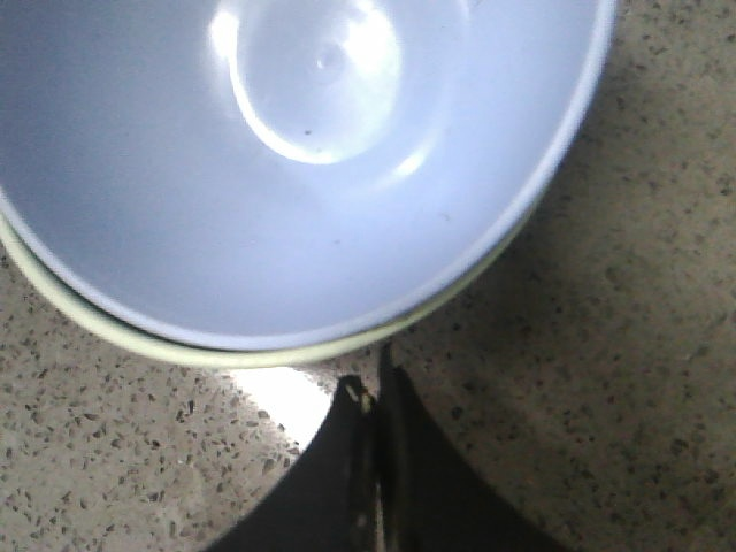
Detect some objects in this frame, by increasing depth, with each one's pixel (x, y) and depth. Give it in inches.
pale green bowl: [94, 320]; 4.2 in
light blue bowl: [192, 181]; 5.6 in

